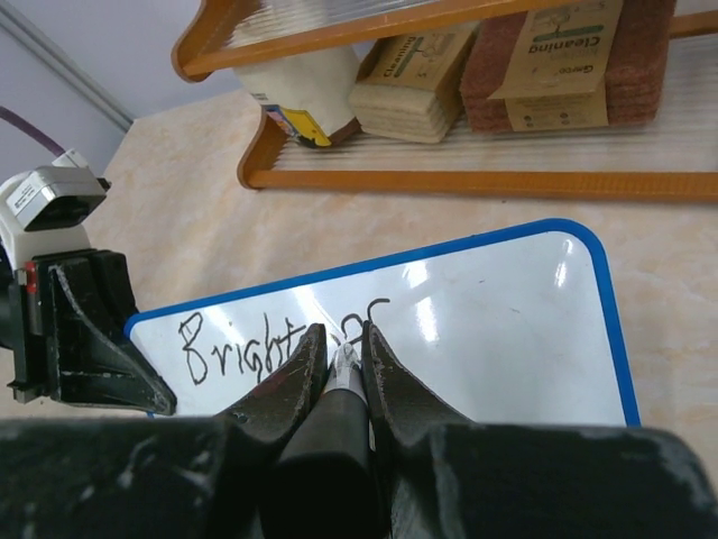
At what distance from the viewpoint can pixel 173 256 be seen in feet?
1.89

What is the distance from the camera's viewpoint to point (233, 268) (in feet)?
1.67

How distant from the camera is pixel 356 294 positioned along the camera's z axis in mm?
233

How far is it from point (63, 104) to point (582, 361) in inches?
37.01

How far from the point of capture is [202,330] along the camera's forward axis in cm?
27.8

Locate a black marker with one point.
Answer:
[333, 421]

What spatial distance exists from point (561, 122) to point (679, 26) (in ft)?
0.47

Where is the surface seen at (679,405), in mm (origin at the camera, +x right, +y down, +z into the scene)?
(195, 81, 264)

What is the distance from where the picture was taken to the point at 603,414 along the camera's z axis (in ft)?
0.65

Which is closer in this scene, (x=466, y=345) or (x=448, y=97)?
(x=466, y=345)

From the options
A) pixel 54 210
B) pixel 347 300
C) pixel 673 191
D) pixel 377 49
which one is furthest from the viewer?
pixel 377 49

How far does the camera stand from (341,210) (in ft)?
1.56

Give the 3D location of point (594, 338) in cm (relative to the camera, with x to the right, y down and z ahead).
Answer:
(10.4, 2.9, 19.4)

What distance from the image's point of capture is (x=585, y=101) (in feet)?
1.08

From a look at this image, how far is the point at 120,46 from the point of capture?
719 mm

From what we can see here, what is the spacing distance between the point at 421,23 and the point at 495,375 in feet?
0.79

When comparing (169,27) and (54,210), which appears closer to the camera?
(54,210)

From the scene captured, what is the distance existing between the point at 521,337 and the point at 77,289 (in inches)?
10.83
